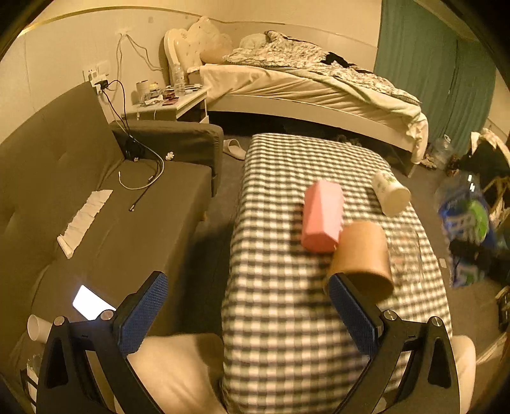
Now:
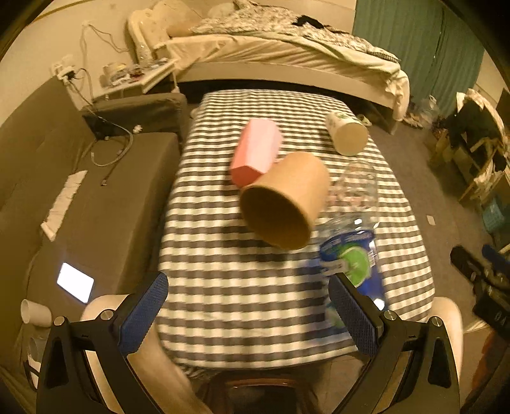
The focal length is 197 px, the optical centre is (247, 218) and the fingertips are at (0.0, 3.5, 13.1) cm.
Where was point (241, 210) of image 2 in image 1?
[311, 274]
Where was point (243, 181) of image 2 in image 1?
[319, 247]
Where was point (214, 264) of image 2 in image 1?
[286, 323]
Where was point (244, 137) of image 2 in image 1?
[315, 201]
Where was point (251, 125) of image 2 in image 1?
[320, 189]
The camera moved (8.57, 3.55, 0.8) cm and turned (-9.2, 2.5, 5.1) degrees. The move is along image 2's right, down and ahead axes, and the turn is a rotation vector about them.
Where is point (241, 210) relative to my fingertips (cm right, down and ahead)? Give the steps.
Match in image 1: (311, 274)
Lens distortion: too large to triangulate
Depth ≈ 21.1 cm
Right of the camera = (x - centre x) * depth / focal length = (241 - 247) * 21.1 / 197 = -0.6 cm
Down from the camera = (y - centre y) * depth / focal length = (210 - 218) * 21.1 / 197 = -0.9 cm
Offset = (right, down, depth) - fingertips = (-0.6, -0.9, 21.1) - (0.0, 3.5, 13.1) = (-0.6, -4.4, 8.0) cm
Is that point where the fingertips would close? no
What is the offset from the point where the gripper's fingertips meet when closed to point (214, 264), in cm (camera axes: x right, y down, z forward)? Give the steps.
Match in image 1: (286, 323)
Lens distortion: too large to triangulate
Depth ≈ 21.6 cm
Right of the camera ≈ -3.8 cm
Down from the camera ≈ 5.3 cm
Offset = (right, down, depth) - fingertips = (-3.8, 5.3, 21.6) - (0.0, 3.5, 13.1) = (-3.8, 1.8, 8.5) cm
Is that point where the fingertips would close? no
